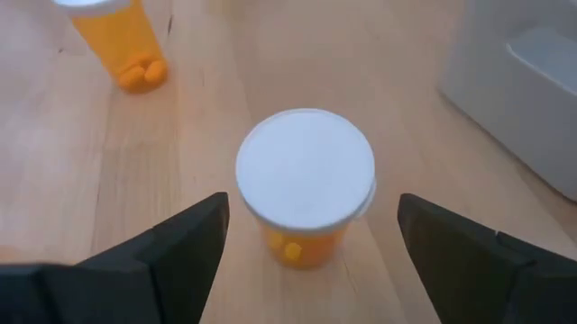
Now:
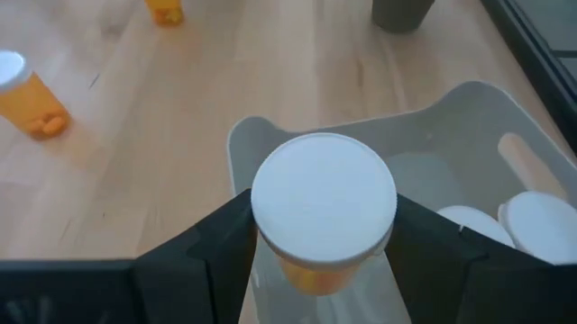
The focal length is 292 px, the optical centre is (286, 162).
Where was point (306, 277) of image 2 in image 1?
moved
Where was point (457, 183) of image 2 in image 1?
out of view
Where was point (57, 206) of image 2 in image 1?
[211, 154]
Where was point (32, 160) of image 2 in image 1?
[144, 116]
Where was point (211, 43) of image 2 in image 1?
out of view
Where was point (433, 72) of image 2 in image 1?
out of view
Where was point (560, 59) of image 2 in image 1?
out of view
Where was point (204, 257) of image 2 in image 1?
on the gripper
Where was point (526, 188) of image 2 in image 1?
out of view
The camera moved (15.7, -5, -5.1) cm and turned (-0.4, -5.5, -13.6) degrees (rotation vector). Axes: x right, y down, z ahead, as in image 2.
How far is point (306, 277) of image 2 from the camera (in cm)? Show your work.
In image 1: it moved, so can't triangulate
Estimated depth ≈ 9.4 cm
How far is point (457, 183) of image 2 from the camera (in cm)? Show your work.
In image 1: out of view, so can't triangulate
Estimated depth ≈ 24.9 cm
